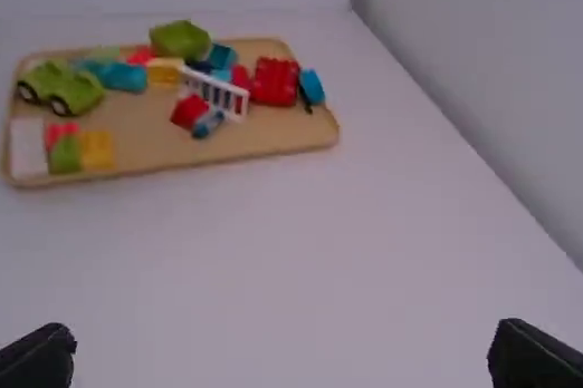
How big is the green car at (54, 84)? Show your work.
Actual size: about 9.0 cm
Edges: (26, 73), (97, 102)
Size in the image = sqrt((97 - 26)^2 + (102 - 73)^2) = 77 px
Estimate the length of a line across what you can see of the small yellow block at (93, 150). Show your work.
Actual size: about 3.3 cm
Edges: (80, 150), (113, 150)
Size in the image = 113 - 80 = 33 px
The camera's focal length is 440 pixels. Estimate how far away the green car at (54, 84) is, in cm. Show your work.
Depth = focal length * actual size / size in the image = 440 * 9.0 / 77 = 51.4 cm
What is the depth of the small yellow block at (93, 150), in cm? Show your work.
Depth = focal length * actual size / size in the image = 440 * 3.3 / 33 = 44.0 cm
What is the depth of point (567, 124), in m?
0.456
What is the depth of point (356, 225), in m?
0.448
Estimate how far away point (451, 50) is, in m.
0.613
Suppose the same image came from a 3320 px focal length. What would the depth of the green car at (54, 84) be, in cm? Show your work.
Depth = focal length * actual size / size in the image = 3320 * 9.0 / 77 = 388.1 cm
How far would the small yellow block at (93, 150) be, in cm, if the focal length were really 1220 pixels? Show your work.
Depth = focal length * actual size / size in the image = 1220 * 3.3 / 33 = 122.0 cm
